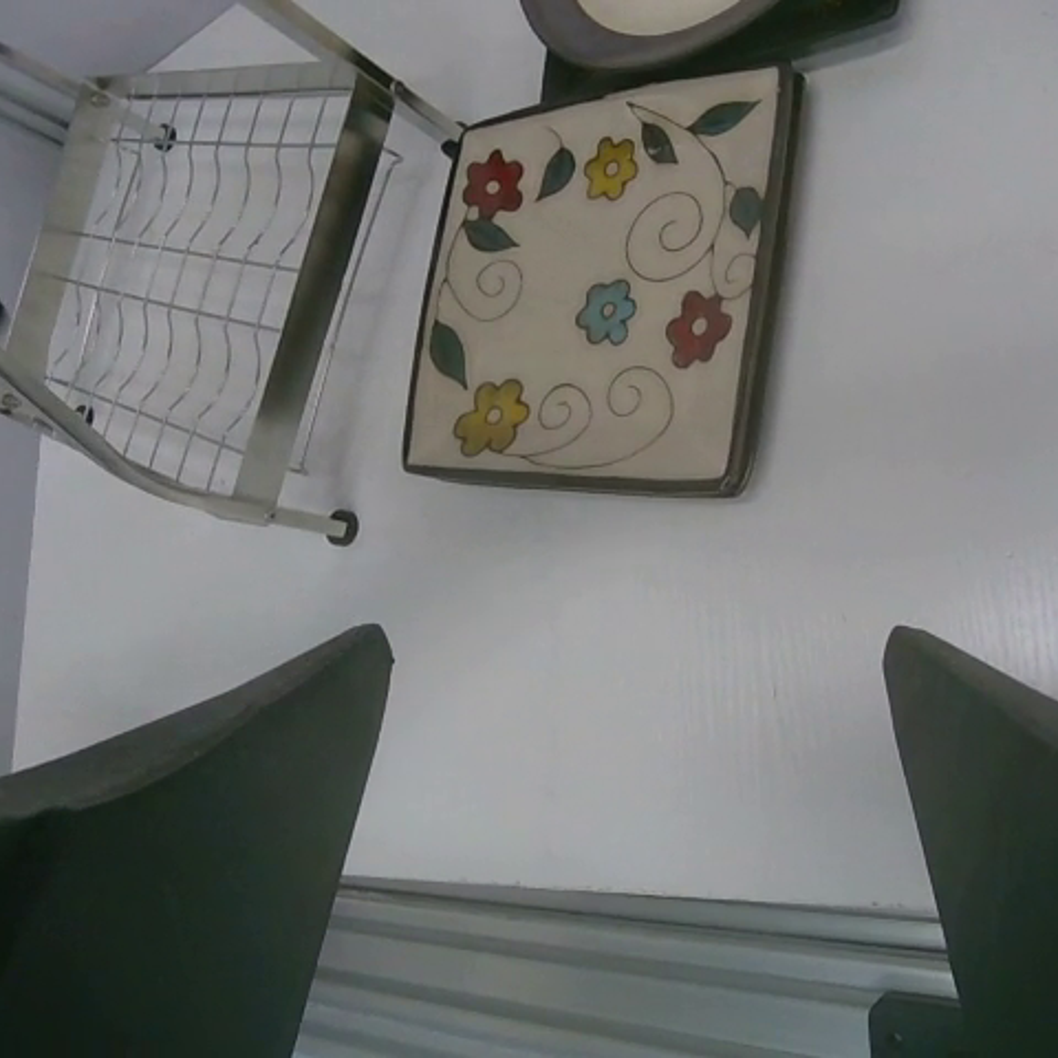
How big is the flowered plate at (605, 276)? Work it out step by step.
True size ≈ 21.0 cm
Opposite edges: (574, 488), (626, 90)
Size in the image = √((626 − 574)² + (488 − 90)²) = 401 px
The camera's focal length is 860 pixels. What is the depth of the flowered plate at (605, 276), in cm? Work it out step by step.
Distance from the camera = focal length × true size ÷ size in the image = 860 × 21.0 ÷ 401 = 45.0 cm
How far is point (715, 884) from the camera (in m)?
0.389
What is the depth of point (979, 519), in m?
0.348
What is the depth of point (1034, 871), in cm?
9.2
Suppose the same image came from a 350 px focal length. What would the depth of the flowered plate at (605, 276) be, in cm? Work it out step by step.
Distance from the camera = focal length × true size ÷ size in the image = 350 × 21.0 ÷ 401 = 18.3 cm
